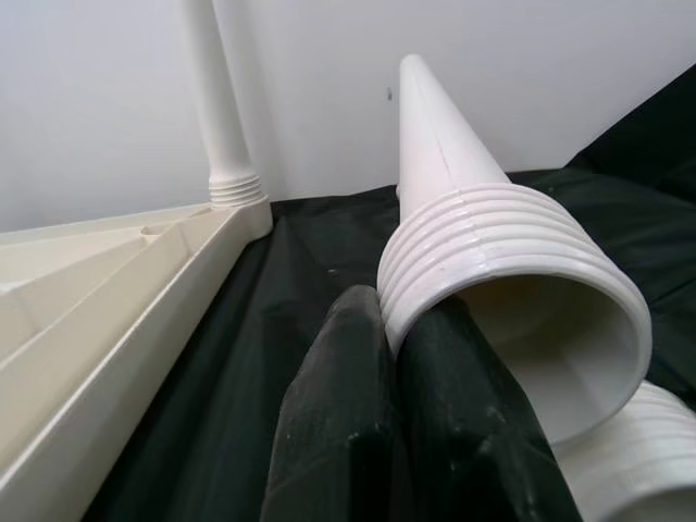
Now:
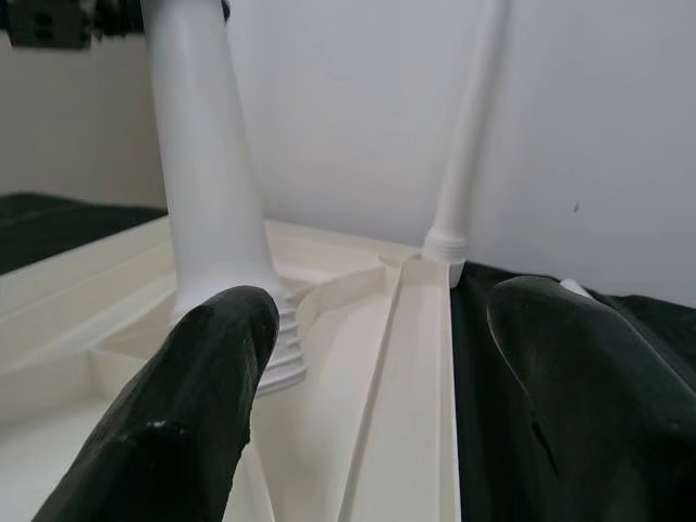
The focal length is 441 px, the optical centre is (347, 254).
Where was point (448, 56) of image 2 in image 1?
out of view
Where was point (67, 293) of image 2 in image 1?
out of view
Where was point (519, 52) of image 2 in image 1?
out of view
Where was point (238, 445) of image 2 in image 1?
on the gripper
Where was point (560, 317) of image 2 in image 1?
on the gripper
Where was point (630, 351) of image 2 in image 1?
on the gripper
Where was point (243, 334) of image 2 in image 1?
on the gripper
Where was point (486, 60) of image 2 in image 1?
out of view
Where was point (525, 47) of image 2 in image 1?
out of view
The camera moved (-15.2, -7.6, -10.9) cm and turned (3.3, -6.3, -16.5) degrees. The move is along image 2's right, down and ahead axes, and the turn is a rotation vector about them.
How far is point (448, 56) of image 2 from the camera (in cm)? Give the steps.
Match in image 1: out of view, so can't triangulate
Depth ≈ 52.6 cm
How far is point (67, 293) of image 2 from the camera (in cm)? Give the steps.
Match in image 1: out of view, so can't triangulate
Depth ≈ 36.8 cm
